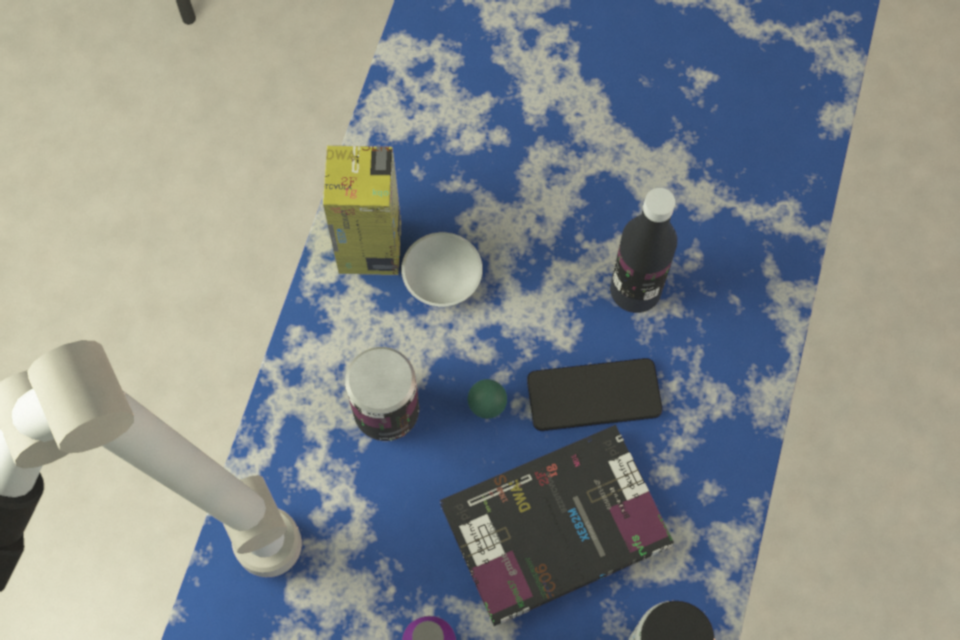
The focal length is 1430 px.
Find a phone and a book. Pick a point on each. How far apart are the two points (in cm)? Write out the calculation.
Phone: at (594, 394), depth ≈ 159.2 cm
Book: at (555, 524), depth ≈ 152.6 cm
Gap across the image ≈ 14.4 cm
Depth gap = 159.2 - 152.6 = 6.6 cm
Distance = √(gap across the image² + depth gap²) = √(14.4² + 6.6²) = 15.8 cm
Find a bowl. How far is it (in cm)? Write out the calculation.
Location: (442, 269)
Opposite edges: (402, 269), (481, 269)
Apparent size = 481 - 402 = 79 px
Physical size ≈ 9.1 cm
Distance from the camera = focal length × physical size / apparent size = 1430 × 9.1 / 79 = 164.7 cm
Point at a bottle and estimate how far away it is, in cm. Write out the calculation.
Location: (645, 254)
Opposite edges: (620, 243), (673, 256)
Apparent size = √((673 - 620)² + (256 - 243)²) = 55 px
Physical size ≈ 5.7 cm
Distance from the camera = focal length × physical size / apparent size = 1430 × 5.7 / 55 = 148.2 cm
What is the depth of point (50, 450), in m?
1.097
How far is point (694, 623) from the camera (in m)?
1.376
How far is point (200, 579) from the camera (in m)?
1.524
